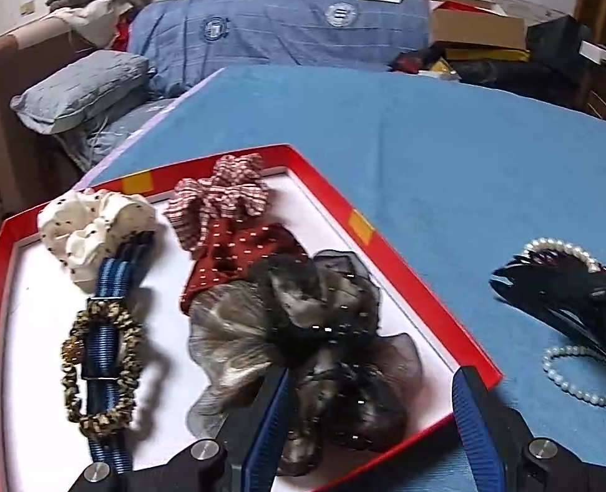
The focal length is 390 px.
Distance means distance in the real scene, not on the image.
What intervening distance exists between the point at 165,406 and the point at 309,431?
8.5cm

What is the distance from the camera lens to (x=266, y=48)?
153.5 cm

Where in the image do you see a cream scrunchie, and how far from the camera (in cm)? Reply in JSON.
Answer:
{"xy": [92, 227], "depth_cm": 22.9}

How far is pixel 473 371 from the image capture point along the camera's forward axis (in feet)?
0.327

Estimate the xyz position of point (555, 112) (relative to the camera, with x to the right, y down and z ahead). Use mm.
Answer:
(461, -268, 579)

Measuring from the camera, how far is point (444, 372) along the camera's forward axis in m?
0.190

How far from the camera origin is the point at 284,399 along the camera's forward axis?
101 millimetres

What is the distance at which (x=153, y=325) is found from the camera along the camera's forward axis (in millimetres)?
214

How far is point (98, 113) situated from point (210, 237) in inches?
60.43

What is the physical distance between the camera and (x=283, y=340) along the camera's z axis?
156 mm

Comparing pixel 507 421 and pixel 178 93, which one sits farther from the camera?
pixel 178 93

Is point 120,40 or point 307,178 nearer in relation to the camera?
point 307,178

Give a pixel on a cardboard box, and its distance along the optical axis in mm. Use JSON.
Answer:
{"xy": [472, 26], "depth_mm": 1134}

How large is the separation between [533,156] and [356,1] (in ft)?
4.688

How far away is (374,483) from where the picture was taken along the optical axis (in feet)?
0.492

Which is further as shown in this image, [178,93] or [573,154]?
[178,93]

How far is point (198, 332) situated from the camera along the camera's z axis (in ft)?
0.546

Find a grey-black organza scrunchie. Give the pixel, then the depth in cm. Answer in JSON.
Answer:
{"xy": [308, 345], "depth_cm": 15.4}

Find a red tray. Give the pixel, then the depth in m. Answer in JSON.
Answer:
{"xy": [362, 227], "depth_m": 0.257}

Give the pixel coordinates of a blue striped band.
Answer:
(105, 357)

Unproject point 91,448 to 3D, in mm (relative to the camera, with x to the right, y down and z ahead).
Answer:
(-109, 93, 147)

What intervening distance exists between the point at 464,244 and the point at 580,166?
0.290 m
